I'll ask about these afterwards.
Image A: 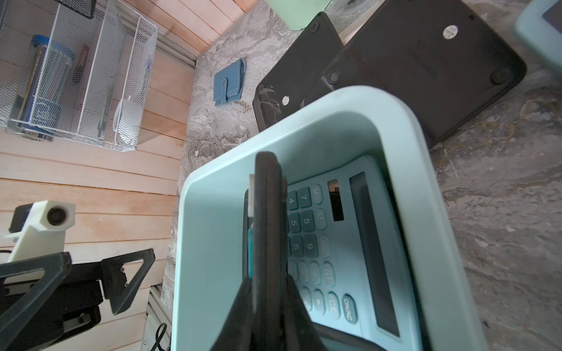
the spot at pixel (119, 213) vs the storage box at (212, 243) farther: spot at pixel (119, 213)
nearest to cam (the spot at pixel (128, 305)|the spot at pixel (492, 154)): spot at pixel (492, 154)
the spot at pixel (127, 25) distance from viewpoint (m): 0.507
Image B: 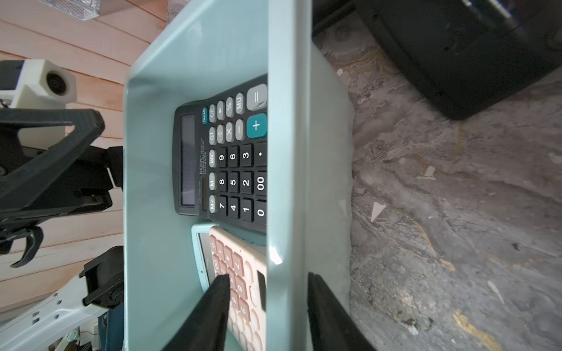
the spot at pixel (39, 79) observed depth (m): 0.164
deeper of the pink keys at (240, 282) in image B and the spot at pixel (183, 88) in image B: spot at pixel (183, 88) in image B
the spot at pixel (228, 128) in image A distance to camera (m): 0.452
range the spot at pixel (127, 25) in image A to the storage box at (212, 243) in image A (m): 0.600
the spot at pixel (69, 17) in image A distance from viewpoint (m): 0.417
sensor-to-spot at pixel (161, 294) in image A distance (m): 0.562
